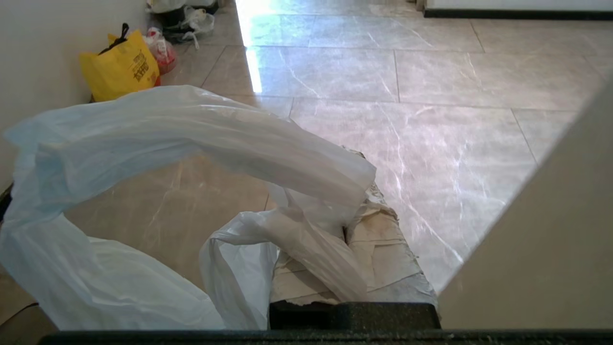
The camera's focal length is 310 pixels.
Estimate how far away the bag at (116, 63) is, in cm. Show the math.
Real span ≈ 26.3 cm
Opposite edges: (85, 78), (148, 50)
Span in the image = √((148 − 85)² + (78 − 50)²) = 69 px
Depth = focal length × real span / span in the image = 310 × 26.3 / 69 = 118.2 cm
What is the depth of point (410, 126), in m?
1.109
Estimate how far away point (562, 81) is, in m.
1.259
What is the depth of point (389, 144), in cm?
105.3
